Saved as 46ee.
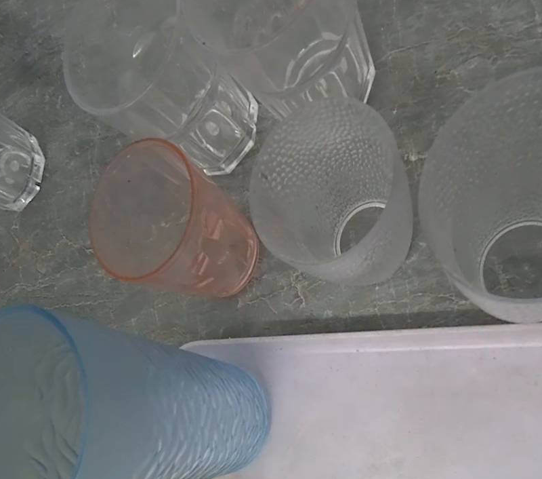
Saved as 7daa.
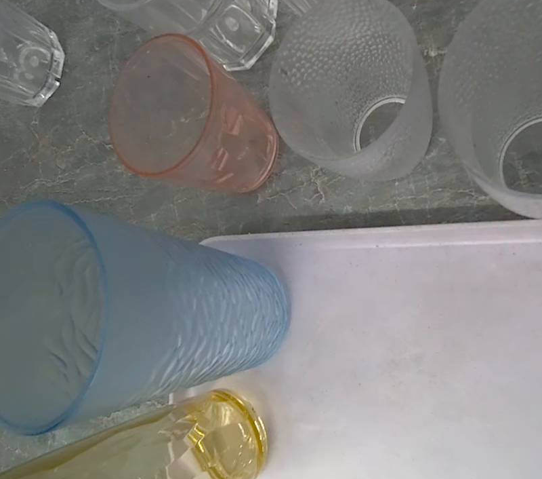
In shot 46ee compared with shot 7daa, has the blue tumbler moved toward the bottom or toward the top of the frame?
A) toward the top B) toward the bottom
B
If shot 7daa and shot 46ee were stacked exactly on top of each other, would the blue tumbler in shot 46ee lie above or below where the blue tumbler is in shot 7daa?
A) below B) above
A
